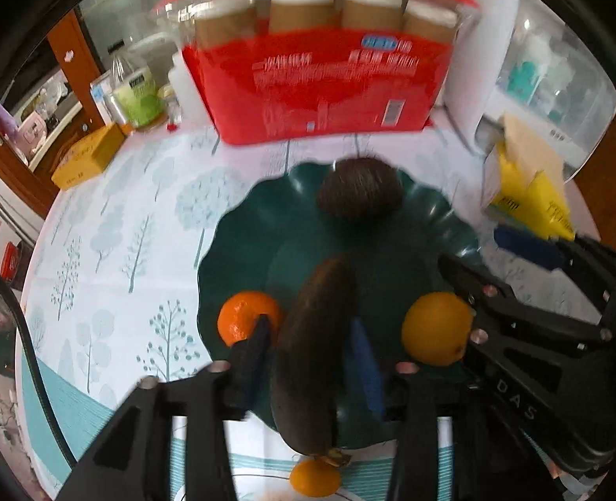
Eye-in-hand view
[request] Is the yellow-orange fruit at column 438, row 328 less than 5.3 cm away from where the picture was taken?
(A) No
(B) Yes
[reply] A
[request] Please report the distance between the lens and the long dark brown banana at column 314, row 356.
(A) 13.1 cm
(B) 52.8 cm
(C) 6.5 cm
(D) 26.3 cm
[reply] A
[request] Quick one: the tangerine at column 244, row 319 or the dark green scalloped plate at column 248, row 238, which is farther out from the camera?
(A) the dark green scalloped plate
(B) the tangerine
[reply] A
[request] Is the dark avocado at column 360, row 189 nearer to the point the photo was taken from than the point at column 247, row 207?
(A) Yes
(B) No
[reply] A
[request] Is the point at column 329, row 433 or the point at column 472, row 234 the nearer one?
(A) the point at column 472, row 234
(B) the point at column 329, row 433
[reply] B
